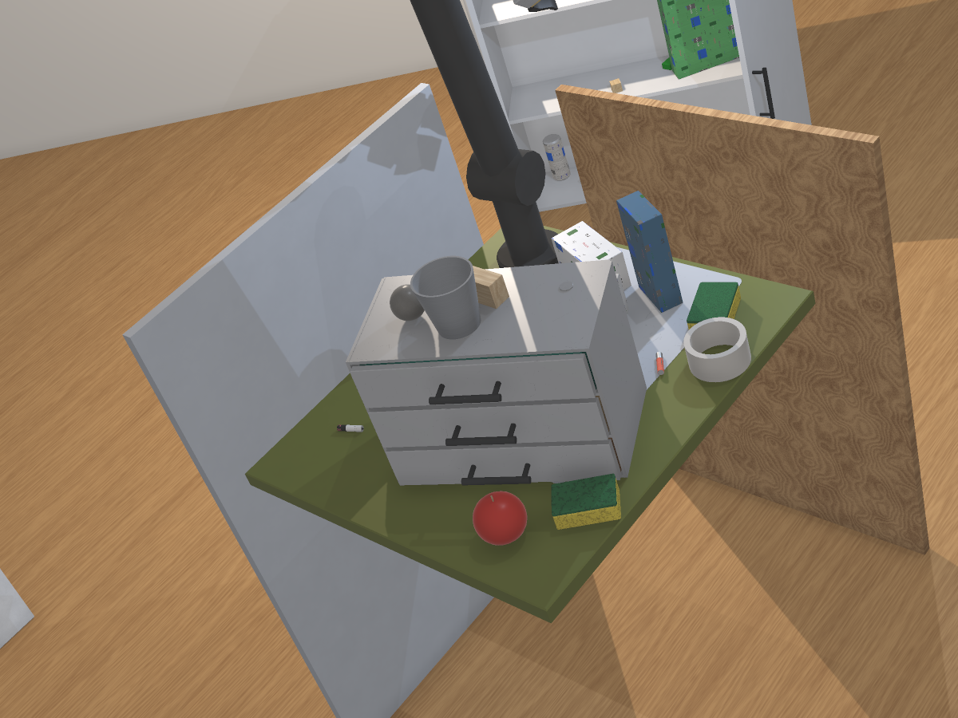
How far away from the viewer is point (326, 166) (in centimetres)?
248.3

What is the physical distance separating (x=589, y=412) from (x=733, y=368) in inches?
11.54

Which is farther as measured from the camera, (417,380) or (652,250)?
(652,250)

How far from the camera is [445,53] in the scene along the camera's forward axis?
2236 millimetres

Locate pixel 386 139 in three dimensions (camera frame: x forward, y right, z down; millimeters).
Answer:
(2558, -161, -385)

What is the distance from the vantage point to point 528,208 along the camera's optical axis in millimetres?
2453

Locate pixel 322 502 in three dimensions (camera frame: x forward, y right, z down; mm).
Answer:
(2240, -239, 220)

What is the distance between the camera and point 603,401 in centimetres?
200.7

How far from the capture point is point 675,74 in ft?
12.97

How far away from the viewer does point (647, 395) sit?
222.1 cm

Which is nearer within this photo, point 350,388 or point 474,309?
point 474,309

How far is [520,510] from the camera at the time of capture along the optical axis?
203.7 cm

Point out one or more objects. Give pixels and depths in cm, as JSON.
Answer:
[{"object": "ball", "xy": [405, 304], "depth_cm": 206.9}]

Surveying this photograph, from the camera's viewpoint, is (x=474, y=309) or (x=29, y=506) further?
(x=29, y=506)

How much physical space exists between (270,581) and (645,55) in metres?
2.08

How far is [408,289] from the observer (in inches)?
81.69

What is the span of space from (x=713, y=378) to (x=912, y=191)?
1.84 m

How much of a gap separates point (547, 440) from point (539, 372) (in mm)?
132
